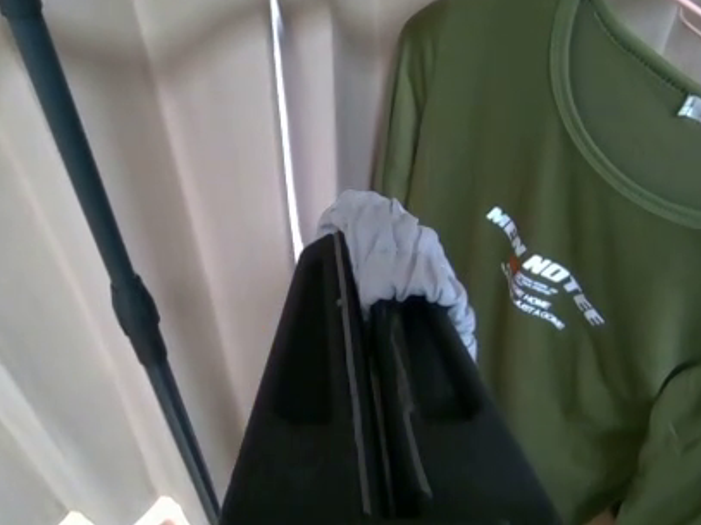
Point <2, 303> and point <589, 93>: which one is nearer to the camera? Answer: point <589, 93>
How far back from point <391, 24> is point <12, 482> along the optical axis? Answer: 42.1 centimetres
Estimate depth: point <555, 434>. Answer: 61.8 centimetres
